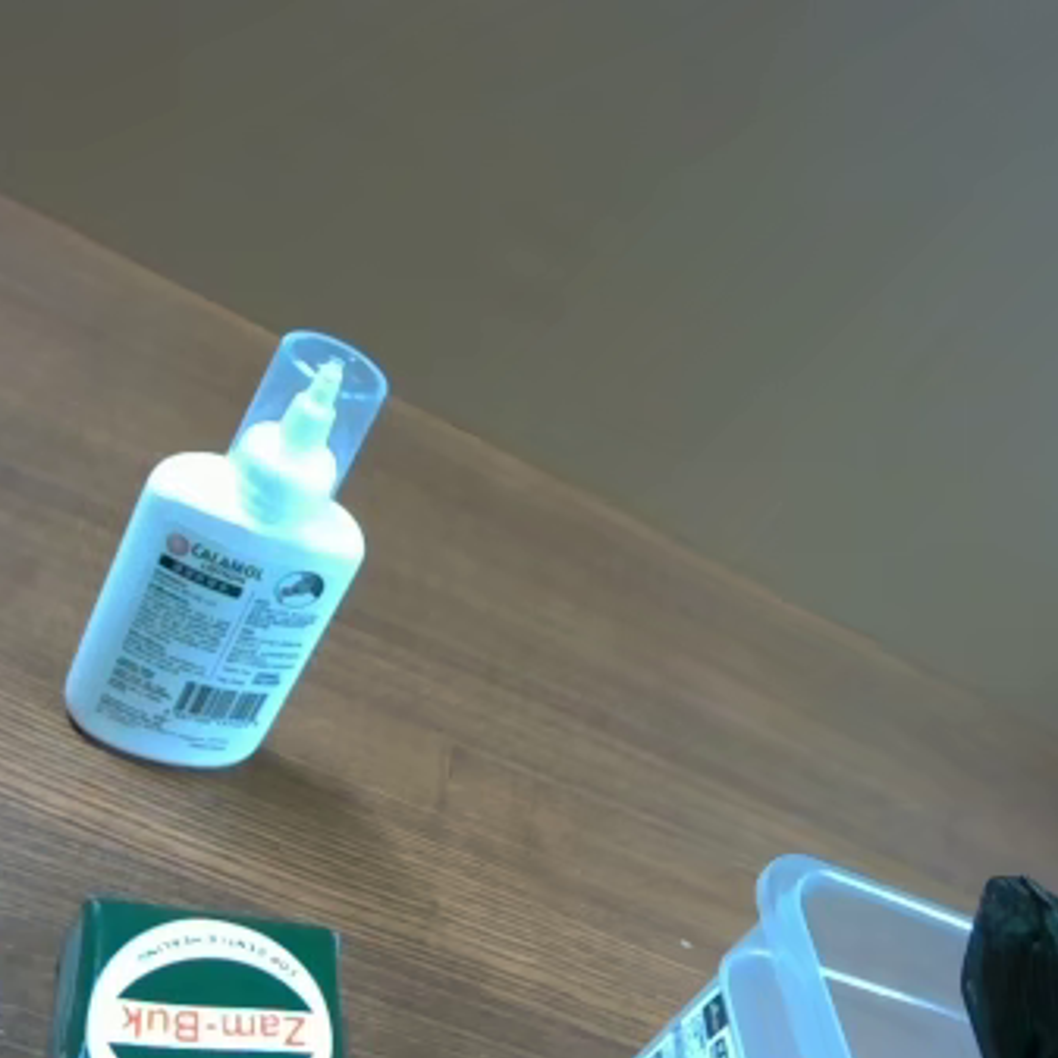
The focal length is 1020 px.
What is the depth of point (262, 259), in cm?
57.4
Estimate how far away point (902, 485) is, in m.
0.636
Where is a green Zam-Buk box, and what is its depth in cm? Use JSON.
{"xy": [199, 993], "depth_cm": 23.5}
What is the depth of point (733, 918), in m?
0.398
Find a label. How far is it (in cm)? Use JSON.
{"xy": [233, 613], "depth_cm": 28.1}
